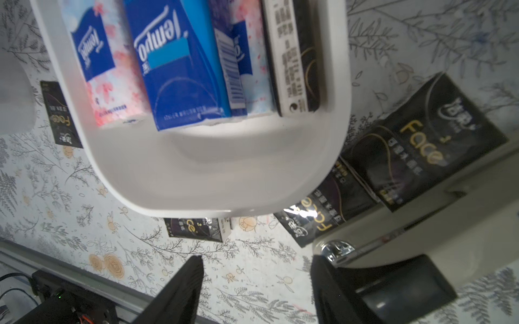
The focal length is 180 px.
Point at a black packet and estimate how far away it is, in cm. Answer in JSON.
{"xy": [436, 134], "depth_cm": 9.6}
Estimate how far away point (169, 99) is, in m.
0.098
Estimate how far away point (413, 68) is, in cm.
11.2
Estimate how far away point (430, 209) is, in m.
0.108
